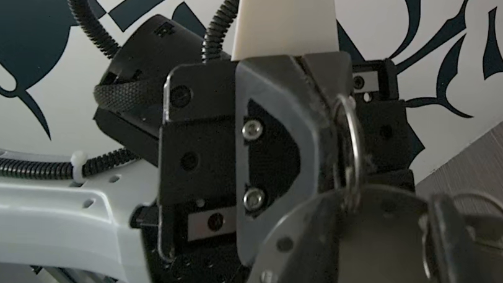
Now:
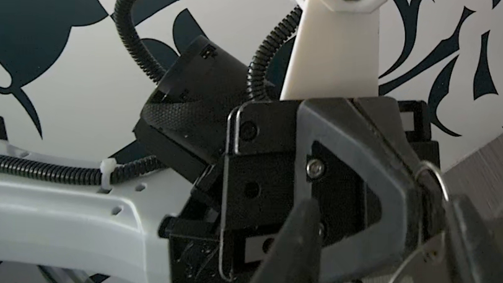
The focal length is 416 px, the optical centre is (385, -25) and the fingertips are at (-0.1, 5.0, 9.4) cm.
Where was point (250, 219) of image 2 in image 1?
[190, 193]
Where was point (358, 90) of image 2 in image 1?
[309, 49]
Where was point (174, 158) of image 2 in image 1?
[136, 143]
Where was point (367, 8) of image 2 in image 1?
out of view
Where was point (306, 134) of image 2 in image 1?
[243, 94]
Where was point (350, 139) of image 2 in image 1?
[277, 89]
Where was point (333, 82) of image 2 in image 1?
[284, 42]
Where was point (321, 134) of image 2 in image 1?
[254, 91]
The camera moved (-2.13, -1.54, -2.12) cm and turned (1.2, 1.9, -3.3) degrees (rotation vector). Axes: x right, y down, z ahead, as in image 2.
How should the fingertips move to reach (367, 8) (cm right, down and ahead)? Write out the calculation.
Same point in image 1: out of view, so can't triangulate
Estimated depth ~ 19.8 cm
Right of the camera = (x - centre x) * depth / focal length = (367 - 385) * 19.8 / 416 = -0.9 cm
Down from the camera = (y - centre y) * depth / focal length = (8 - (-25)) * 19.8 / 416 = 1.6 cm
Offset = (right, down, depth) - fingertips = (-0.9, 1.6, 19.8) - (-0.1, 5.0, 9.4) = (-0.8, -3.4, 10.4) cm
Between the fingers? no
